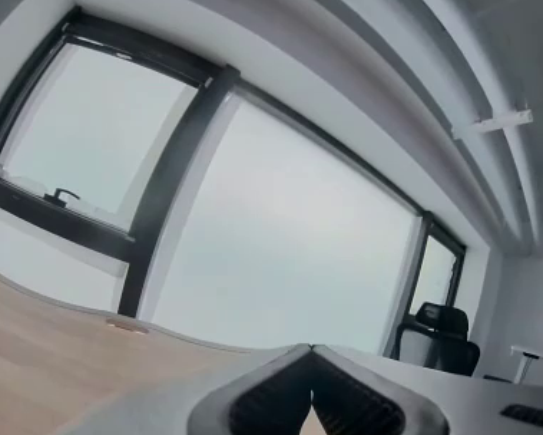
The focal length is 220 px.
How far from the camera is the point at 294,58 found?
77.0cm

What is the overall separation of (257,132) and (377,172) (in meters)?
0.805

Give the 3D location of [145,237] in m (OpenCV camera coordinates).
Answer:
(-0.489, 0.069, 0.798)

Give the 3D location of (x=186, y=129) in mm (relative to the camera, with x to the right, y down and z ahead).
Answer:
(-353, -362, 868)

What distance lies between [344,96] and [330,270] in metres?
0.915

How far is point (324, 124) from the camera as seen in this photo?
110.7cm

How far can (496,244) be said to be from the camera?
5.525ft

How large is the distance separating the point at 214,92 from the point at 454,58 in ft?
3.559

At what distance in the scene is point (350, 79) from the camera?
2.860ft

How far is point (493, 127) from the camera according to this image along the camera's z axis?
0.719 metres

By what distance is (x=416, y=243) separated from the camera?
4.831 ft

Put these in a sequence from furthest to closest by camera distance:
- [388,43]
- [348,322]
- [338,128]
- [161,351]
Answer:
[348,322] > [338,128] > [388,43] > [161,351]

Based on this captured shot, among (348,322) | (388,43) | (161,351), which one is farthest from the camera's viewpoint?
(348,322)

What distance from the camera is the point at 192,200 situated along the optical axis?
37.69 inches

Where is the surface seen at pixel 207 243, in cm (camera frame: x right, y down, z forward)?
(-29.3, 11.3, 97.2)

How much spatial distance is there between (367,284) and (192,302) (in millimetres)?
1081

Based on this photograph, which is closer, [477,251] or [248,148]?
[248,148]

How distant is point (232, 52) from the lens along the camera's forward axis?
849 mm

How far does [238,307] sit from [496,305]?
3.366 m

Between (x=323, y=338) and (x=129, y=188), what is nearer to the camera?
(x=129, y=188)

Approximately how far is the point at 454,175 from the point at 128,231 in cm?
196.2

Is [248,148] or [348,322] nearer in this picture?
[248,148]

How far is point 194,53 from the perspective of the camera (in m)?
0.910
